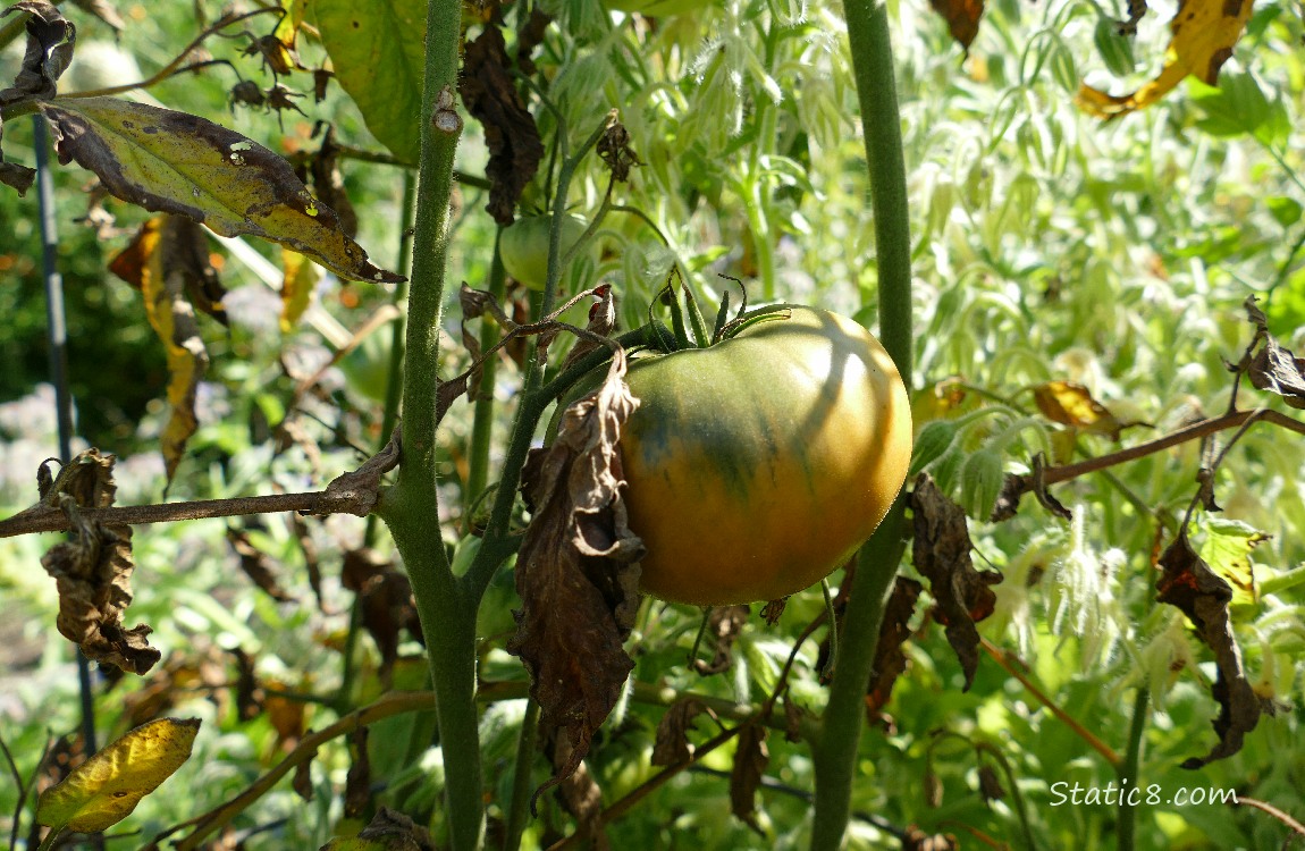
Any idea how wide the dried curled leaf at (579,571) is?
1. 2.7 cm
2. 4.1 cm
1. 2.7 cm
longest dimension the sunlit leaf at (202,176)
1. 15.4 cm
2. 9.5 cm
2. 9.5 cm
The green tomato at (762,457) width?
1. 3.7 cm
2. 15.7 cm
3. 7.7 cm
3. 7.7 cm
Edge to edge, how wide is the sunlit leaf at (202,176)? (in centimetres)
2.3 cm.
